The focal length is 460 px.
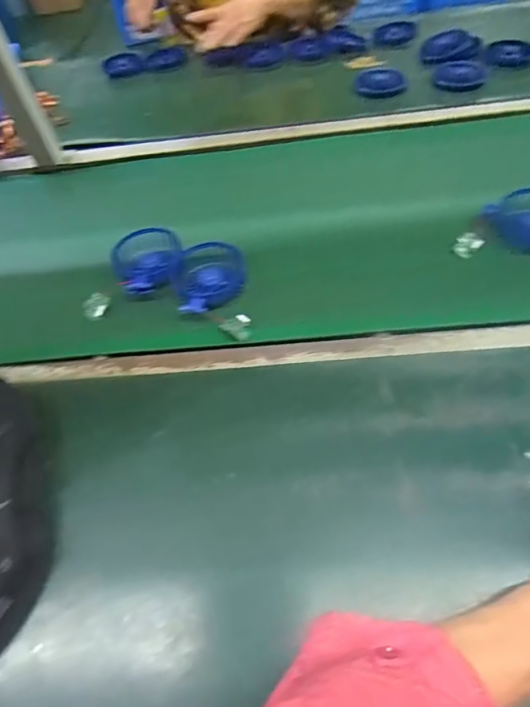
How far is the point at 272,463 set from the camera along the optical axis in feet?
1.417

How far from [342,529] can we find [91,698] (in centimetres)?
22.9

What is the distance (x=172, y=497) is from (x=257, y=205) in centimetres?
59.6

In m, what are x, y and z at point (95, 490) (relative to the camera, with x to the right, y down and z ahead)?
(-0.156, 0.126, 0.420)

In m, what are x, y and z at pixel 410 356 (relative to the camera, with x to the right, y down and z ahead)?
(0.149, 0.003, 0.467)

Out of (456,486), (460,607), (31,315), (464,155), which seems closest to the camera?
(460,607)

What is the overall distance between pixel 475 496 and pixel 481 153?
0.752m

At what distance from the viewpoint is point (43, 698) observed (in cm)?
34.0

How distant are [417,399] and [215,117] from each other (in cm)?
76.6

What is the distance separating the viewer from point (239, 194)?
833 millimetres

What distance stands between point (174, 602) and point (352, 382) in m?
0.253

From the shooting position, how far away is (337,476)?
414 mm

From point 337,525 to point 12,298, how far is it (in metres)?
0.611

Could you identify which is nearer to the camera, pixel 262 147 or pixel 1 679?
pixel 1 679

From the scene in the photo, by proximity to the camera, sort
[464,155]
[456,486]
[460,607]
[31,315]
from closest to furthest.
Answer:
[460,607] < [456,486] < [31,315] < [464,155]

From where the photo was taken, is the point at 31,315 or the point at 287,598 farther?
the point at 31,315

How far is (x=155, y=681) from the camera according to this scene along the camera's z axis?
0.347 m

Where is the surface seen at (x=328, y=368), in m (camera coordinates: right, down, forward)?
(0.066, 0.015, 0.473)

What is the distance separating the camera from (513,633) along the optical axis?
0.293 metres

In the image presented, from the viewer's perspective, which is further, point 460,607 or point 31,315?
point 31,315

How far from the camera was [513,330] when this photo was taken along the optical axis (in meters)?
0.479

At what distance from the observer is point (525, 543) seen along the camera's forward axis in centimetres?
36.5

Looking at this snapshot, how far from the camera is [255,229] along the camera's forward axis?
2.862ft
